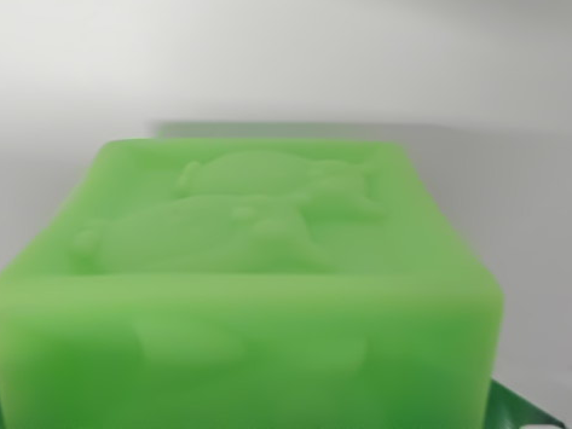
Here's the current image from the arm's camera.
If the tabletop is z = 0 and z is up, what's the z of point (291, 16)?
0.00 m

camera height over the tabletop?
0.12 m

